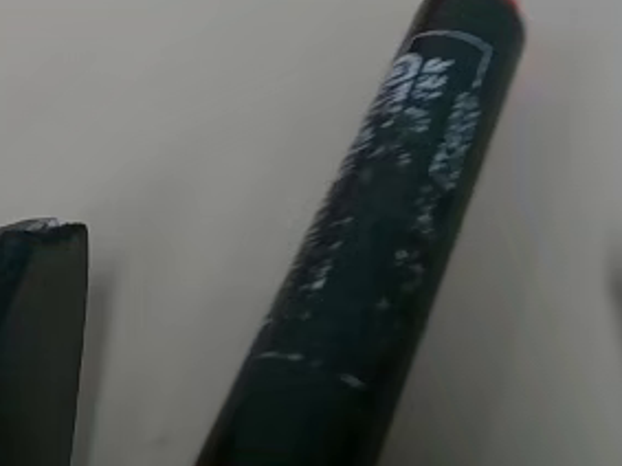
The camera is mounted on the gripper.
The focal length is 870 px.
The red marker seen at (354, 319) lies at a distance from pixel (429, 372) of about 2.2 cm.
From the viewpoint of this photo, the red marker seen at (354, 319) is 9.6 cm away.
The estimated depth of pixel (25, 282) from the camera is 7.6 cm.
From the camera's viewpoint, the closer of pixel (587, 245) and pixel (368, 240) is pixel (368, 240).
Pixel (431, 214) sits 10.6 cm from the camera.
